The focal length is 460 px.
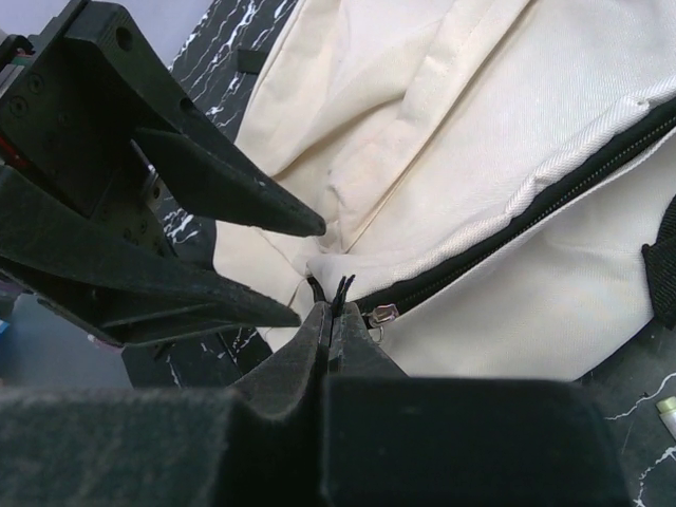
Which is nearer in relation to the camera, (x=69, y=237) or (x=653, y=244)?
(x=69, y=237)

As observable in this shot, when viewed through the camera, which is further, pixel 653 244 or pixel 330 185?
pixel 330 185

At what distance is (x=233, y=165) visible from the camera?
194mm

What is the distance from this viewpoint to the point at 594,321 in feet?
0.696

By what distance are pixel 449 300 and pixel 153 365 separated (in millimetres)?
378

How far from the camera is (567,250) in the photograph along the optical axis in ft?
0.686

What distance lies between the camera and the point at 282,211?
20.8 centimetres

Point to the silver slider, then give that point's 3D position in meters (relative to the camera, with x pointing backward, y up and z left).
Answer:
(382, 313), at (-0.174, -0.023, -0.017)

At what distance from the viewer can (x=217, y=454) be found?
33mm

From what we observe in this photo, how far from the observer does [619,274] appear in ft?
0.677

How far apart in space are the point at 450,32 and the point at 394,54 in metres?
0.041

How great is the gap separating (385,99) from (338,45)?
7.2 centimetres

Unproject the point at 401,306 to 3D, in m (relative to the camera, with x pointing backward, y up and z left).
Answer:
(-0.173, -0.020, -0.024)

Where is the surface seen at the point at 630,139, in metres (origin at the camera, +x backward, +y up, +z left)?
(-0.147, 0.038, -0.097)

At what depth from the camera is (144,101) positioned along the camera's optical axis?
0.170 metres

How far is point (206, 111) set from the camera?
0.566 meters

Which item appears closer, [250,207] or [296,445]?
[296,445]

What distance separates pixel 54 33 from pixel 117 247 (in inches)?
2.84
